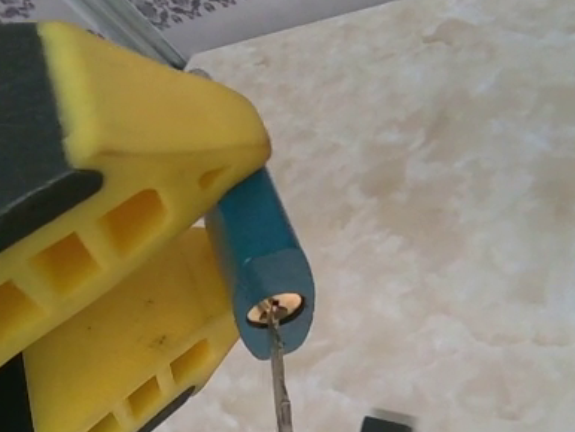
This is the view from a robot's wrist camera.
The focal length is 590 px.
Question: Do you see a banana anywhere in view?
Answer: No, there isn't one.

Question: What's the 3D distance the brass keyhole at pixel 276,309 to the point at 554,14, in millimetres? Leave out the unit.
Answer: 421

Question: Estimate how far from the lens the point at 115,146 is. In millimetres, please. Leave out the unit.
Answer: 79

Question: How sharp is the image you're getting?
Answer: Somewhat soft and slightly blurry.

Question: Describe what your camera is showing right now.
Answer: Yellow and black gripper fingers hold a blue padlock-like object with a thin metal piece in its brass keyhole, above a cream and beige mottled surface.

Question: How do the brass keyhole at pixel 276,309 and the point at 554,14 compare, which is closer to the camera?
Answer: brass keyhole at pixel 276,309

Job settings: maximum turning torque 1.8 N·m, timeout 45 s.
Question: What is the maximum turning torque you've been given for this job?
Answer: 1.8 N·m

